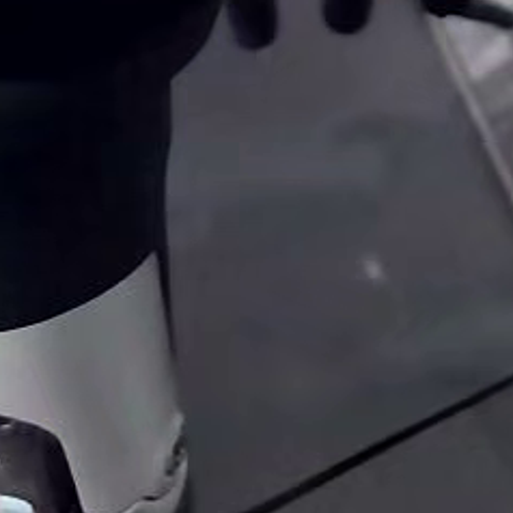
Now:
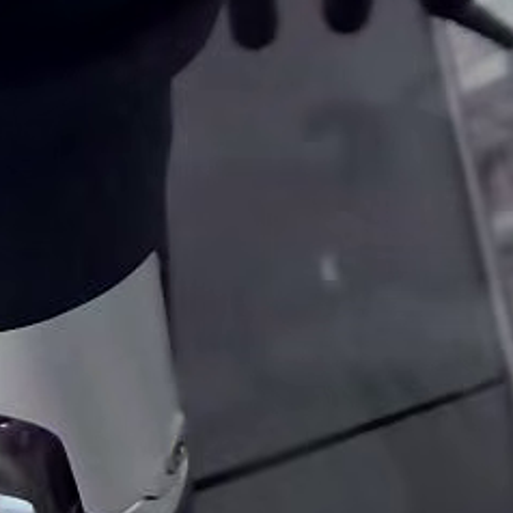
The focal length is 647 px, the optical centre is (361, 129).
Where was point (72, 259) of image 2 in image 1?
on the gripper
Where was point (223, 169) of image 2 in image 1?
[247, 194]
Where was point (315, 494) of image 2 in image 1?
[404, 496]
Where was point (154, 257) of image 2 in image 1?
on the gripper
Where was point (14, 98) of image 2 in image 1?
on the gripper
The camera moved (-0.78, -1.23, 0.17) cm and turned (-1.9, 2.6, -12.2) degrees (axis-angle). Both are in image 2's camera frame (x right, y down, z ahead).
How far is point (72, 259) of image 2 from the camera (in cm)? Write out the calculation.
In image 1: it moves with the camera, so can't triangulate
Depth ≈ 6.2 cm
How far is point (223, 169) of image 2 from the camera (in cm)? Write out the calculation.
In image 1: (247, 194)
Lens distortion: small
Without the rotation = (247, 194) rotated by (1.9, -2.6, 12.2) degrees = (208, 144)
Shift in y = 144 − 169 = -25 px
Pixels from centre = 144 − 129 = 15 px
Depth = (focal length × move down − pixels from centre × move ahead) ÷ shift = (647 × (-1.23) − 15 × 0.17) ÷ (-25) = (-795.81 − 2.55) ÷ (-25) = -798.36 ÷ (-25) = 31.9 cm
